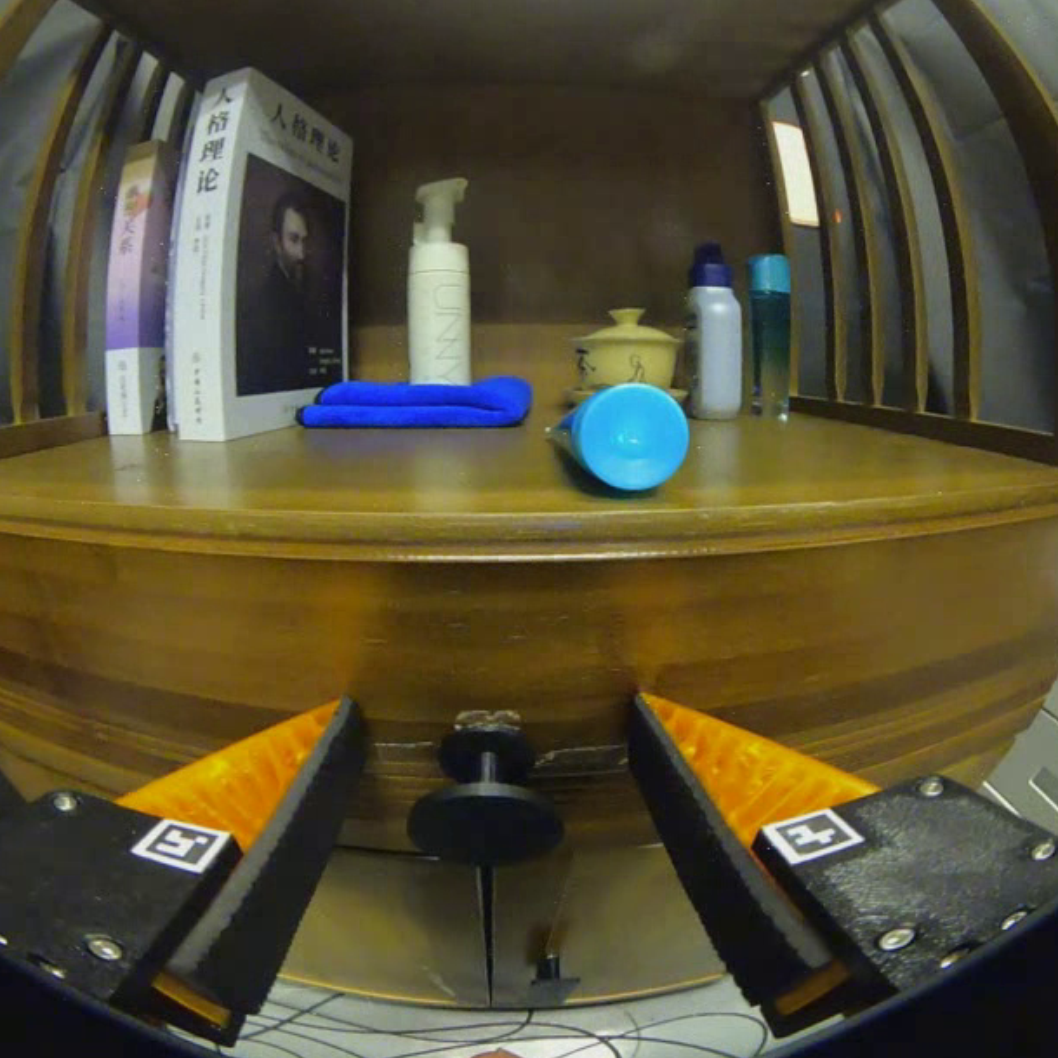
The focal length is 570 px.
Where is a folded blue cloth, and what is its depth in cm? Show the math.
Position in the image: (417, 403)
Opposite edges: (315, 403), (530, 403)
Size in the image = 530 - 315 = 215 px
Physical size ≈ 14.1 cm
Depth = focal length * physical size / size in the image = 570 * 14.1 / 215 = 37.4 cm
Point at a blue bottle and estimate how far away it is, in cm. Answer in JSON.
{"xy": [624, 436], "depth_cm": 15.8}
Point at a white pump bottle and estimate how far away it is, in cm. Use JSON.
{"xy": [438, 285], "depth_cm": 38.7}
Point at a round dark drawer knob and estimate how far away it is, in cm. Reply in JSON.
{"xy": [485, 806], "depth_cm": 10.6}
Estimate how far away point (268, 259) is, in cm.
32.4
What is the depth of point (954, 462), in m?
0.191
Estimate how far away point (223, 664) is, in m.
0.141
